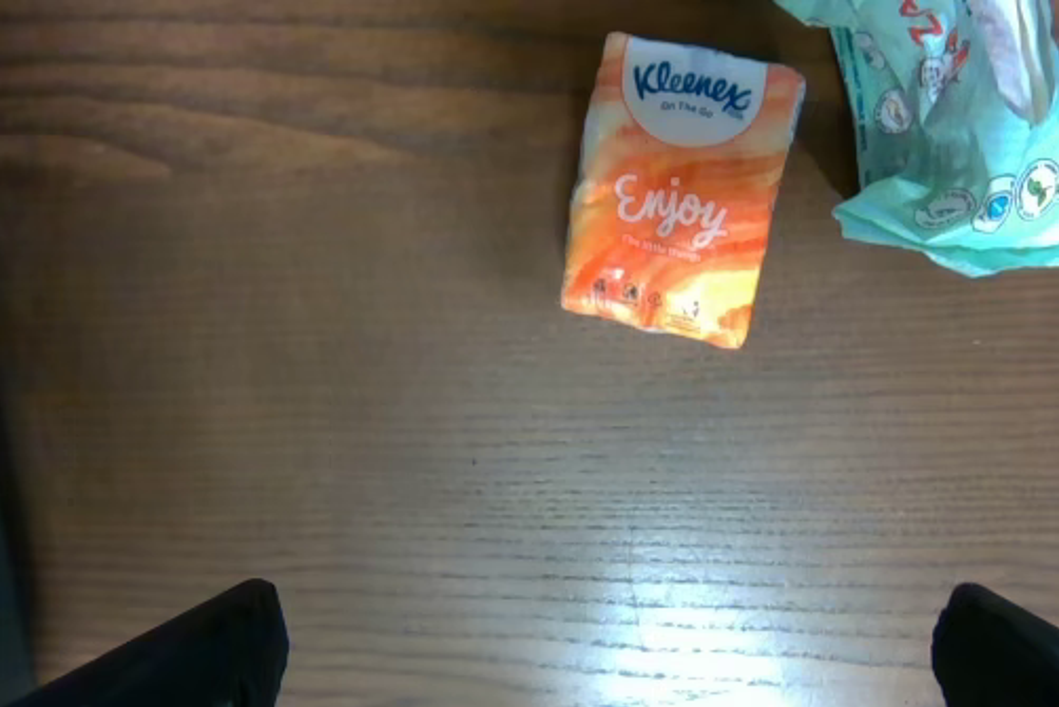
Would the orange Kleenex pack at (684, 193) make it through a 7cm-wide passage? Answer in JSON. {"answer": true}
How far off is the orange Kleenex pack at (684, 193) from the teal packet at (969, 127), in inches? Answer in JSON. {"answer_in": 2.7}
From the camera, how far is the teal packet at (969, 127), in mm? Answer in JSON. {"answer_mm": 158}
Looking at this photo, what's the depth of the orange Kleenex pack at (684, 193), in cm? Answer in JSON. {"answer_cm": 17.5}
